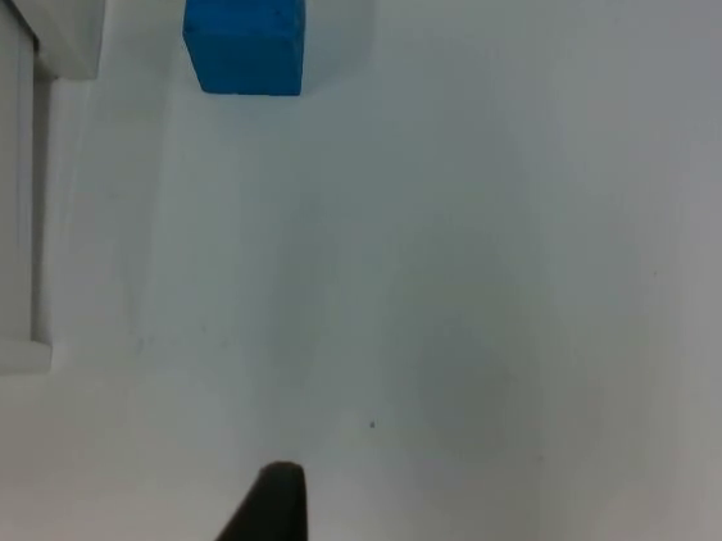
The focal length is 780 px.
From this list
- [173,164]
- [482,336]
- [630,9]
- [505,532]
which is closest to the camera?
[505,532]

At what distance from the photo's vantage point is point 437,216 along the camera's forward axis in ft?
1.257

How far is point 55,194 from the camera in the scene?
387 millimetres

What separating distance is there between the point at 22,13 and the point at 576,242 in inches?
10.80

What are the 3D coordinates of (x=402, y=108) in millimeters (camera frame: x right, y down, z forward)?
(21, -82, 403)

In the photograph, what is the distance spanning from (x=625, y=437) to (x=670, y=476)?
0.024m

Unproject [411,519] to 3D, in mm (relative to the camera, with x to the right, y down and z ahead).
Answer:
(22, 108, 335)

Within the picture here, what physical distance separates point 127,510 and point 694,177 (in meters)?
0.308

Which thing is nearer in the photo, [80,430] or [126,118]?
[80,430]

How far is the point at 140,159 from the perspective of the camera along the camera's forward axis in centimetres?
39.3

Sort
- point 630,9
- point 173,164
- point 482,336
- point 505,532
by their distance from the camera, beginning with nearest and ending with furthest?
point 505,532 < point 482,336 < point 173,164 < point 630,9

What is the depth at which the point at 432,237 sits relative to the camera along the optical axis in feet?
1.245

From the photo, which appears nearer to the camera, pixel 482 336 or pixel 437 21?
pixel 482 336

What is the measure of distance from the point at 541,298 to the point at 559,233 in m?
0.034

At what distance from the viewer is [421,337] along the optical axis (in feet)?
1.190

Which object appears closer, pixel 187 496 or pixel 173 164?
pixel 187 496

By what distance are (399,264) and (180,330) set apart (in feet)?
0.355

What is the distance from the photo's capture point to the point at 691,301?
369 millimetres

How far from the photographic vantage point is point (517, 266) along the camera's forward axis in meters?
0.375

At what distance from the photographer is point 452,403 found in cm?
35.3

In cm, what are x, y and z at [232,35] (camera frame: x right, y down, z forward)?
(-5.8, -10.5, 35.6)

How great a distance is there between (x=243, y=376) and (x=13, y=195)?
13.0cm

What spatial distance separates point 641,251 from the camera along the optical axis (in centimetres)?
37.7
